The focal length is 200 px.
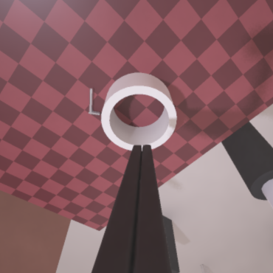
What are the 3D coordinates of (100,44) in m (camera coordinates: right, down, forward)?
(-0.043, -0.112, 0.254)

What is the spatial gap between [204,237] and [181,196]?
2.706ft

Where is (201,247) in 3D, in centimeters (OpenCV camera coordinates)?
(79.5, 134.7, 239.9)

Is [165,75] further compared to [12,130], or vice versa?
[12,130]

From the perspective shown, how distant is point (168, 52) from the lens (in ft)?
0.844

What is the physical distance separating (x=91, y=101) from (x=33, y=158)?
154 mm

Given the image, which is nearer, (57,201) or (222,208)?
(57,201)

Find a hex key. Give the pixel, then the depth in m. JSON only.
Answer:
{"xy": [91, 102], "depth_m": 0.294}

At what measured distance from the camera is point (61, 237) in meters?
0.635

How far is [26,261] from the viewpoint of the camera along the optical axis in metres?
0.538

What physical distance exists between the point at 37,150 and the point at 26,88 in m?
0.107

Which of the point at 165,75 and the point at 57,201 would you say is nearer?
the point at 165,75

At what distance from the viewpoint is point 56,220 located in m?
0.657

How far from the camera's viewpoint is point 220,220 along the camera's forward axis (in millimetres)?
2090

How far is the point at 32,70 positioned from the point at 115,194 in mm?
261

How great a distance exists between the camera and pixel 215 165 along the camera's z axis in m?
1.636

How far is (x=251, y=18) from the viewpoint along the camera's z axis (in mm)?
234

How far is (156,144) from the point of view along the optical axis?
0.282 meters
